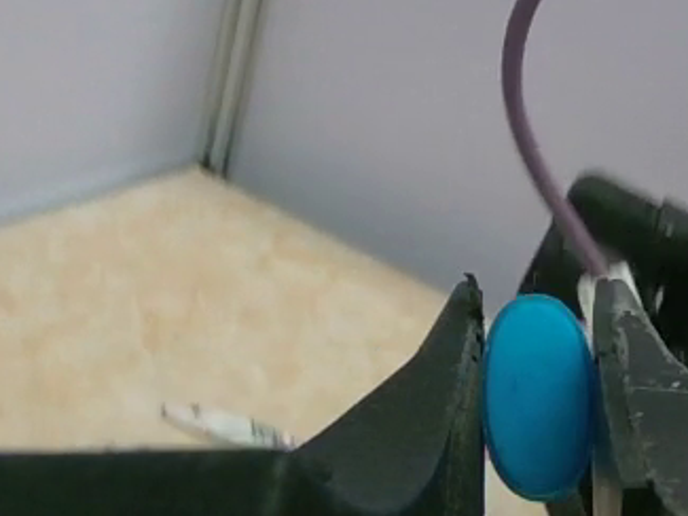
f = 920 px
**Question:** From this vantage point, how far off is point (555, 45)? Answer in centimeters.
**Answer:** Estimated at 78 cm.

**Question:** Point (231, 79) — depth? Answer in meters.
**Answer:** That's 0.97 m.

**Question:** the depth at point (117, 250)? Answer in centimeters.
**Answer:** Point (117, 250) sits about 80 cm away.

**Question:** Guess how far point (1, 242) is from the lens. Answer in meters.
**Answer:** The camera is 0.77 m from point (1, 242).

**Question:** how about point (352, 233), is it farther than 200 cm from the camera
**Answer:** no

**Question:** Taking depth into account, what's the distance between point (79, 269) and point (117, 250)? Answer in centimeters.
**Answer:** It's about 4 cm.

